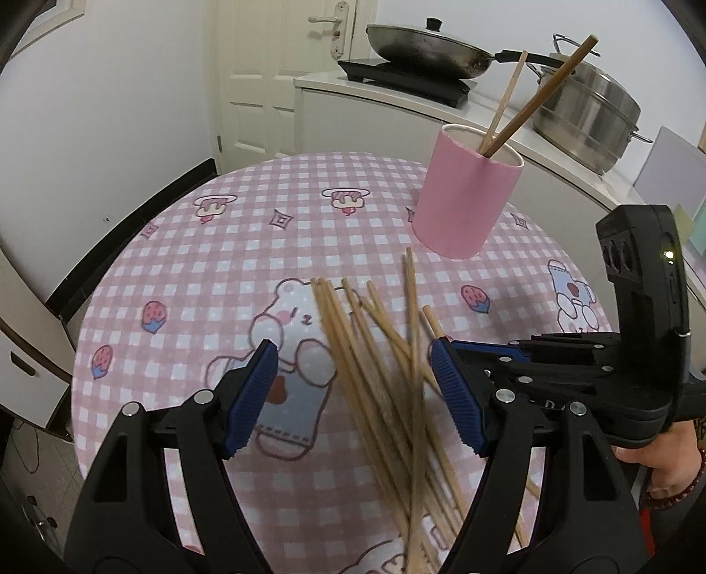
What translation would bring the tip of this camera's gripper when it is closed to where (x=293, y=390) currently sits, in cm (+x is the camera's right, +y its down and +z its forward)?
(-3.9, 4.0, 2.9)

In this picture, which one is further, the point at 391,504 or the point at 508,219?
the point at 508,219

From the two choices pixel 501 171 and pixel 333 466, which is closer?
pixel 333 466

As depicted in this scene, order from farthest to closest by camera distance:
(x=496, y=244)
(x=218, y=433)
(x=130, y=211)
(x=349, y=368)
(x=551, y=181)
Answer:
(x=130, y=211)
(x=551, y=181)
(x=496, y=244)
(x=349, y=368)
(x=218, y=433)

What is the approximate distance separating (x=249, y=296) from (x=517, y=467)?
19.9 cm

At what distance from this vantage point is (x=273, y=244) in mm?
238

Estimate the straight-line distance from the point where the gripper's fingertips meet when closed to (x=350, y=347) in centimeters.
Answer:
5.6

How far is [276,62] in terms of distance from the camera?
89.4 centimetres

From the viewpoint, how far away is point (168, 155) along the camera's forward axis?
116.3cm

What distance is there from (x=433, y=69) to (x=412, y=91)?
0.321 ft

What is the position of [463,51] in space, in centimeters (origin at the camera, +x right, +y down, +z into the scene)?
(22.3, -45.4, 39.0)

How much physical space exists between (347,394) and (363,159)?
309mm

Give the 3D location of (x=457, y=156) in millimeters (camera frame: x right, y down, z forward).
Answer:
(78, -89, 187)

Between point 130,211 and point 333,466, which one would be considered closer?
point 333,466

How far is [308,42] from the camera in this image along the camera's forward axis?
78.3 cm

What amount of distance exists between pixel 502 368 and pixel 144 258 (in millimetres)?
304

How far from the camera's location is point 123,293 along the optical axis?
180 mm

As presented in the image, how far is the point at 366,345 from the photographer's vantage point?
0.185 meters

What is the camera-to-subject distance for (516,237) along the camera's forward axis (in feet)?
0.959

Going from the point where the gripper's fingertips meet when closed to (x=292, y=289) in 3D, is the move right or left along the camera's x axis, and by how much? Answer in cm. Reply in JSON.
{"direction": "left", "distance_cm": 4.9}

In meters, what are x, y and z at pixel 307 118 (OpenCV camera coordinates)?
(-0.105, -0.334, 0.519)

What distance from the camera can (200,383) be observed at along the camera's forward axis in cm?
15.1

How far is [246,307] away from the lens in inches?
7.65

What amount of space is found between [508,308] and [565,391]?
150mm

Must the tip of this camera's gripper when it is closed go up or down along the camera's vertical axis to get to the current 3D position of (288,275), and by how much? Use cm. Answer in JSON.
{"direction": "up", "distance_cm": 3.2}

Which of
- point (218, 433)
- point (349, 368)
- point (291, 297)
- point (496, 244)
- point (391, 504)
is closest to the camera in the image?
point (218, 433)

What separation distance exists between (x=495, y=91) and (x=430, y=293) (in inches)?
33.13
